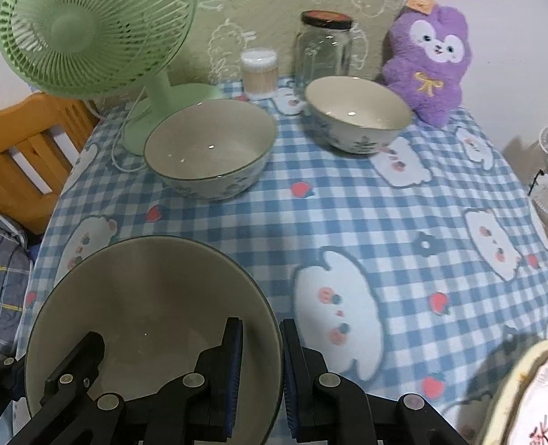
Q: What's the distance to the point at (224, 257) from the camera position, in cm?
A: 12.1 cm
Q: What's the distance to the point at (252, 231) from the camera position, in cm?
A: 26.2 cm
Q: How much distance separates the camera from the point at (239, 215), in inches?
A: 10.7 in
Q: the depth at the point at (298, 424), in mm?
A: 59 mm
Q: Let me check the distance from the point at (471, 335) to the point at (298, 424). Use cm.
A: 23.3 cm
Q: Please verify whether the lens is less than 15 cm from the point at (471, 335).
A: no
